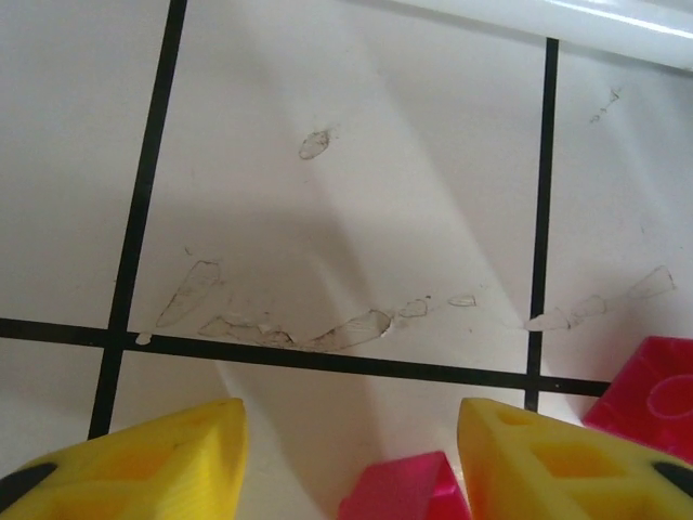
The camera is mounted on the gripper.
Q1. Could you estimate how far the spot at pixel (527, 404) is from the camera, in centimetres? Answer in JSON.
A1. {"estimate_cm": 10.7}

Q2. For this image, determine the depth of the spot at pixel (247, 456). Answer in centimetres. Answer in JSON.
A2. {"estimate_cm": 9.5}

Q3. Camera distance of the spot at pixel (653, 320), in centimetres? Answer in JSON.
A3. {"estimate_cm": 11.6}

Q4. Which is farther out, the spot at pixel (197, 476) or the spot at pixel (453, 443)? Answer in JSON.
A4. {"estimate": "spot at pixel (453, 443)"}

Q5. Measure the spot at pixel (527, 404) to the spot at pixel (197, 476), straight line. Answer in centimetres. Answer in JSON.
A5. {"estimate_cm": 8.0}

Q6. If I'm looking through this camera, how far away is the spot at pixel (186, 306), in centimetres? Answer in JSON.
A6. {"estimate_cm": 9.6}

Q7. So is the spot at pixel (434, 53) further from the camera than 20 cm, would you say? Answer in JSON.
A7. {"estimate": false}

